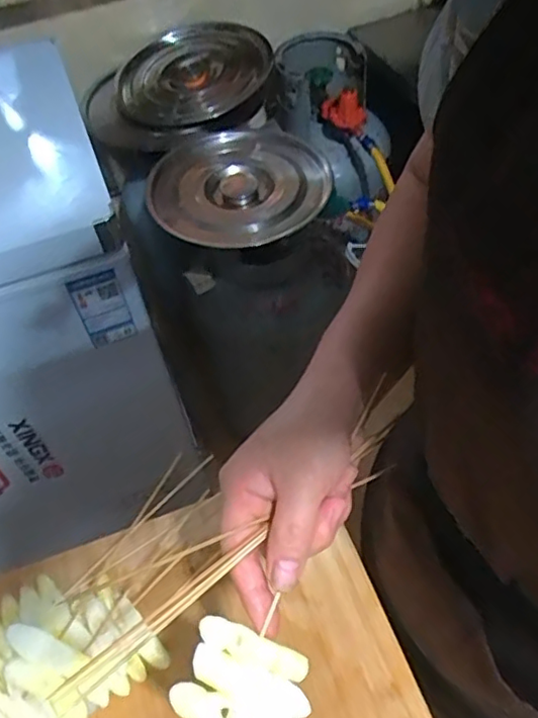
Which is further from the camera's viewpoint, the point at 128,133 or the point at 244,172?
the point at 128,133

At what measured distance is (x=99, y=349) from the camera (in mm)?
923

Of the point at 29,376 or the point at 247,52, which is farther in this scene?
the point at 247,52

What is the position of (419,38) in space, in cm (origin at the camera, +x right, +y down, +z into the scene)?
(41.0, -87.5, 166.3)

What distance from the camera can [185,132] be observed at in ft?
3.790

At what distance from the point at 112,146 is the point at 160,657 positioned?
1154mm

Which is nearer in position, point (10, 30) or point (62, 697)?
point (62, 697)

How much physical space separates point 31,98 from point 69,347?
45.1cm

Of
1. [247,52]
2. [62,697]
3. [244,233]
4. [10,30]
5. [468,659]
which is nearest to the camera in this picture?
[468,659]

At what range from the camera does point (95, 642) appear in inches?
17.31

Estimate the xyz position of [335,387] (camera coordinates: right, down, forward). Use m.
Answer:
(0.039, 0.017, 0.357)

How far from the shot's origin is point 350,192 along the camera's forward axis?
1.433 metres

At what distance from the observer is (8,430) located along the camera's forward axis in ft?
3.220

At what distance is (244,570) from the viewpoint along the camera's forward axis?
1.068 feet

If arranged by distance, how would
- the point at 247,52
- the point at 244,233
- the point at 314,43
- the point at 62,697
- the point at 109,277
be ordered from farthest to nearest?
the point at 314,43 → the point at 247,52 → the point at 244,233 → the point at 109,277 → the point at 62,697

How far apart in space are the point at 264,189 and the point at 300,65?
544 mm

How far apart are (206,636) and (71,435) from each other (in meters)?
0.807

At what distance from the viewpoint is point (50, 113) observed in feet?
3.348

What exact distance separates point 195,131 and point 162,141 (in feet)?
0.216

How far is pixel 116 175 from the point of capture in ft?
4.741

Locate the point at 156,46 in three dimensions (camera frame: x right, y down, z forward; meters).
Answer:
(-0.246, -0.682, 1.333)

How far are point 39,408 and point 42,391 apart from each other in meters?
0.041

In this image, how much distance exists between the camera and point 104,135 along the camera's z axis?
1339 mm
